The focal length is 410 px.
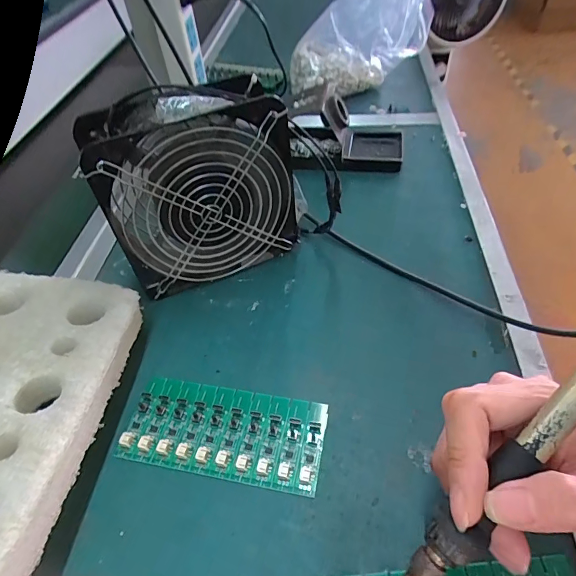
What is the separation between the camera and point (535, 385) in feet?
0.58

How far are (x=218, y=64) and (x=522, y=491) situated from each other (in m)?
0.76

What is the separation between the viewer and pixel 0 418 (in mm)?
238

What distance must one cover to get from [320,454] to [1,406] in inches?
7.69

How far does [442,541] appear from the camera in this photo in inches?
6.36

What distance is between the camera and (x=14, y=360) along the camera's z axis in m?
0.27

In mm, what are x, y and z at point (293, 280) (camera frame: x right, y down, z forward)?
(5, -7, 378)

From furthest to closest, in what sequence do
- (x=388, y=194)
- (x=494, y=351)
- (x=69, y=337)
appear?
(x=388, y=194)
(x=494, y=351)
(x=69, y=337)

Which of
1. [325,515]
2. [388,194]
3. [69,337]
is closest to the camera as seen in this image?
[325,515]

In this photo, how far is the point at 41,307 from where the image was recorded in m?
0.30

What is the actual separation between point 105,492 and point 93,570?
0.04 m

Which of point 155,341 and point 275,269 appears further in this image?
point 275,269

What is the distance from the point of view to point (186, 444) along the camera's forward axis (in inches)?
10.92

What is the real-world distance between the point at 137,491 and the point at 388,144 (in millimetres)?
465

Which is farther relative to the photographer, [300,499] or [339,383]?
[339,383]

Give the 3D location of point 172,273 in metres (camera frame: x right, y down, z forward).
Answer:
(-0.100, -0.012, 0.358)

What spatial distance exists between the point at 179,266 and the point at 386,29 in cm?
44.1

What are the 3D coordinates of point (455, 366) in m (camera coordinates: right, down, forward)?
(0.127, 0.060, 0.310)

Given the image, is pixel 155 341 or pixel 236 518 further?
pixel 155 341

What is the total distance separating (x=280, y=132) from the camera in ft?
1.04

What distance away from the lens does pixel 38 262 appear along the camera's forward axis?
0.44 metres

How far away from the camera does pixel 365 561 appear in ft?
0.74

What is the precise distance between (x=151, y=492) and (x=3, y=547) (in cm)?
8.6
